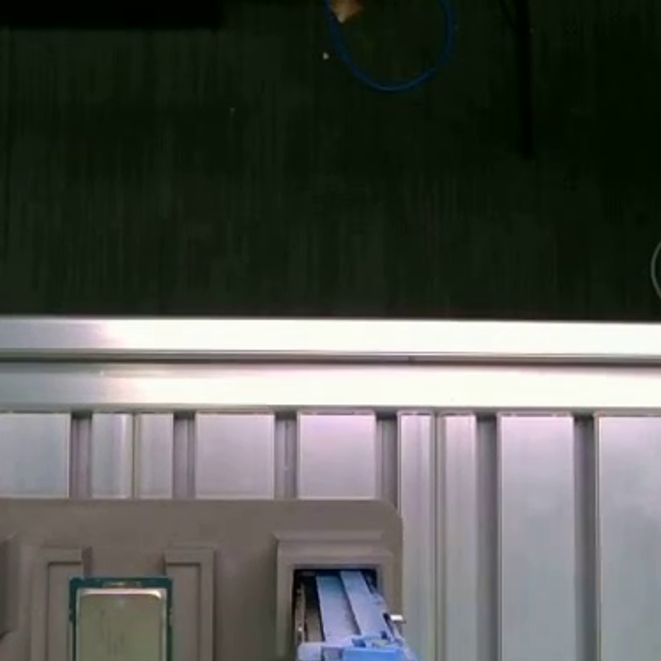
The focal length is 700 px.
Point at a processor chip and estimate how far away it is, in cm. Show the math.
Position in the image: (121, 615)
Opposite edges: (71, 630), (168, 630)
Span in the image = 168 - 71 = 97 px
Real span: about 3.4 cm
Depth = focal length * real span / span in the image = 700 * 3.4 / 97 = 24.5 cm
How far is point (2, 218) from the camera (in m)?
1.077
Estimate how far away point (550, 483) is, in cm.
27.6
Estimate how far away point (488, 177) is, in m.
1.111
